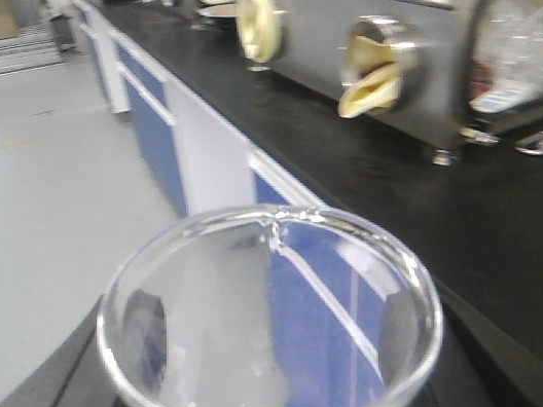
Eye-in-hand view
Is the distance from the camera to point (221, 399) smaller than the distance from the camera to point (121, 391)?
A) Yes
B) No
B)

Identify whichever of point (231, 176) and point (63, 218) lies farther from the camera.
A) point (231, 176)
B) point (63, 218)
B)

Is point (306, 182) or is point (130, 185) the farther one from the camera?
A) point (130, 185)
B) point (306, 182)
A)

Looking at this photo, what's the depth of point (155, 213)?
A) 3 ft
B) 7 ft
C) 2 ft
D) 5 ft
B)

